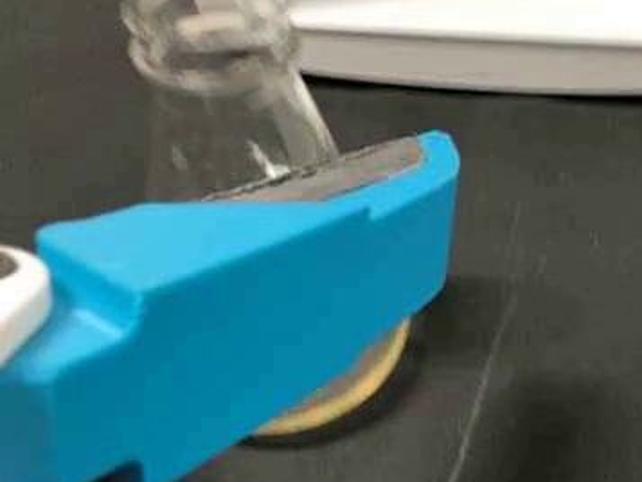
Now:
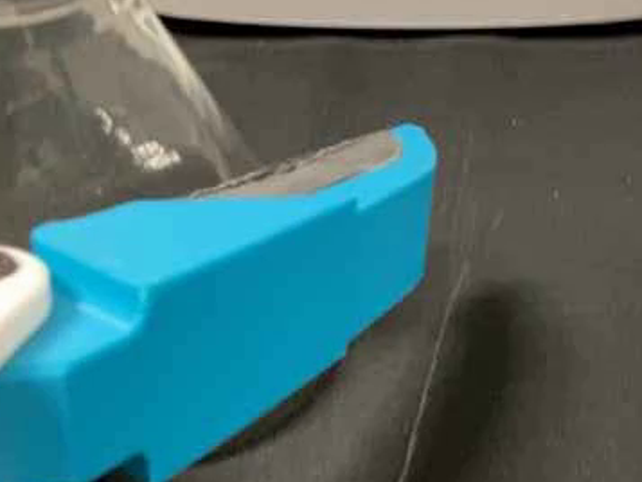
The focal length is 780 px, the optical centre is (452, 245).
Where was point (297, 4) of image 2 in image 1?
[376, 61]
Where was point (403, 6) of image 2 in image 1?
[468, 68]
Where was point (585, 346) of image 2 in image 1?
[614, 374]
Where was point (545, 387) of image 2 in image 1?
[579, 406]
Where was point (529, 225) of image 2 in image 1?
[571, 268]
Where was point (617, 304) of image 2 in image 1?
out of view
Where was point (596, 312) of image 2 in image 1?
[625, 346]
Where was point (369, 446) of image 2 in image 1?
[427, 443]
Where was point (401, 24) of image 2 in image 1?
[465, 83]
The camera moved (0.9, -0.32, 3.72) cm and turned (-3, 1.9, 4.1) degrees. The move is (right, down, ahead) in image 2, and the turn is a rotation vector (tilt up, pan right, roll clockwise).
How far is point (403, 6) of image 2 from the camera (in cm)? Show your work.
Match in image 1: (468, 68)
Lens distortion: small
Corrected for the turn = (468, 68) rotated by (3, -1.9, -4.1) degrees = (428, 25)
Shift in x = 428 - 403 = 25 px
Pixels from centre = 428 - 452 = -24 px
Depth = (focal length * move right - pixels from centre * move ahead) / shift = (780 * 0.9 - (-24) * 3.72) / 25 = (702 - (-89.28)) / 25 = 791.28 / 25 = 31.7 cm
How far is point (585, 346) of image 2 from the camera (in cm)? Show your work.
Match in image 1: (614, 374)
Lens distortion: small
Corrected for the turn = (614, 374) rotated by (3, -1.9, -4.1) degrees = (593, 321)
Shift in y = 321 - 346 = -25 px
Pixels from centre = 321 - 245 = 76 px
Depth = (focal length * move down - pixels from centre * move ahead) / shift = (780 * (-0.32) - 76 * 3.72) / (-25) = (-249.6 - 282.72) / (-25) = -532.32 / (-25) = 21.3 cm
